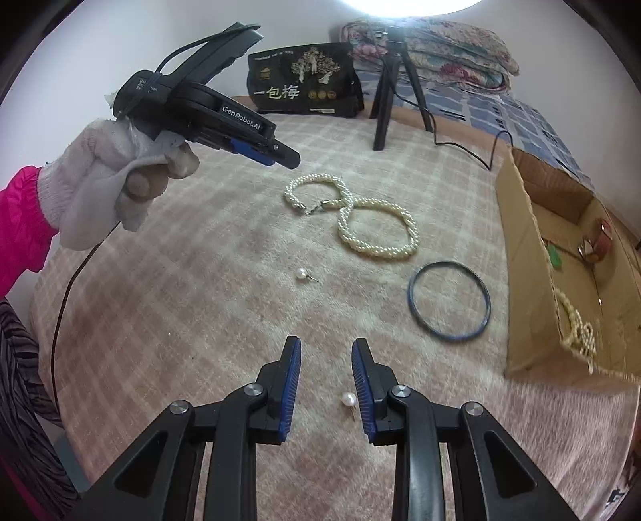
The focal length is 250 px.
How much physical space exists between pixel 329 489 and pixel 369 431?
0.310 ft

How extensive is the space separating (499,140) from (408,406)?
519 millimetres

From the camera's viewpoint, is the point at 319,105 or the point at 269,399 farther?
the point at 319,105

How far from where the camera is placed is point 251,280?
19.6 centimetres

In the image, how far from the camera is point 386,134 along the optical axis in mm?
303

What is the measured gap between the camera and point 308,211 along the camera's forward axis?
23.7 cm

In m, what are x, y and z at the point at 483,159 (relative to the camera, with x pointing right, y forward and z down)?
(0.247, 0.286, -0.182)

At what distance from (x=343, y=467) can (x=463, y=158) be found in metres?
0.39

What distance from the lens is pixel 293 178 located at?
27.2 centimetres

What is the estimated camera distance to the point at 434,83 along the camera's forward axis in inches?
25.70

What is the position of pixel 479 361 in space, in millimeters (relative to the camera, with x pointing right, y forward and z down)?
(112, 143, 59)

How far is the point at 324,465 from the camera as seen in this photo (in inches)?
4.67

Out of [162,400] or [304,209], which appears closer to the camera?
[162,400]

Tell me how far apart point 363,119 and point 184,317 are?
1.368 ft

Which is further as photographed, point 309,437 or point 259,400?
point 309,437

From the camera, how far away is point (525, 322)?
0.12m

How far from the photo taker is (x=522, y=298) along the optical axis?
0.14 meters
